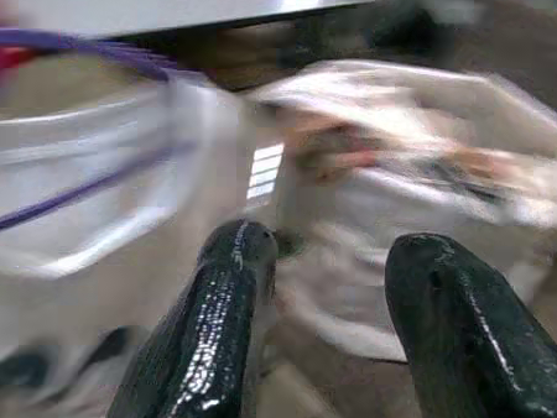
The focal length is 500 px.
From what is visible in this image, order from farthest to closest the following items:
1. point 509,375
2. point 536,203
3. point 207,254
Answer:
point 536,203, point 207,254, point 509,375

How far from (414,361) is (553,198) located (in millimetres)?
619

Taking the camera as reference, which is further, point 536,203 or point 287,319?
point 287,319

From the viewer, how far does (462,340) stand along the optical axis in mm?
67

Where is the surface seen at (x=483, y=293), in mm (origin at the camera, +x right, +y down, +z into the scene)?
(29, 12, 71)

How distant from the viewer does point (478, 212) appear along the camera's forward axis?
53.9 cm

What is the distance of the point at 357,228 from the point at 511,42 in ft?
1.82

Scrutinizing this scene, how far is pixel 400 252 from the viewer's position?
9.6 centimetres

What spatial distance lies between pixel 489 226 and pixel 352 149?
17.4cm

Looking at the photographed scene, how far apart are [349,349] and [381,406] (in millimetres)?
85

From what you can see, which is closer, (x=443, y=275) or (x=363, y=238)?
(x=443, y=275)

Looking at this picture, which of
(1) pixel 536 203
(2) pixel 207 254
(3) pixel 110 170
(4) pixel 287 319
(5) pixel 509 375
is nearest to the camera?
(5) pixel 509 375

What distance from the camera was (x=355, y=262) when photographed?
0.63 m

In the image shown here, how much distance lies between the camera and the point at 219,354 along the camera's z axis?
0.06 meters

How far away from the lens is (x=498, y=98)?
76.7 centimetres

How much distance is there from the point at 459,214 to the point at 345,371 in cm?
27.4

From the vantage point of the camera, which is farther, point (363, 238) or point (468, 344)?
point (363, 238)

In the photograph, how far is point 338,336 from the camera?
2.283ft

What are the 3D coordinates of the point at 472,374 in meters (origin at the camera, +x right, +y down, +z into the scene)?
(0.025, 0.021, 0.064)

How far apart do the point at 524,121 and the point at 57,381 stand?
2.344 feet

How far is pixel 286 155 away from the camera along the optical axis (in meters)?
0.60

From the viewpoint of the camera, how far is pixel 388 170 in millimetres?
578

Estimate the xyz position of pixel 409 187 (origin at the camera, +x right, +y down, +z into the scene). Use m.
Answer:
(0.146, -0.024, 0.553)
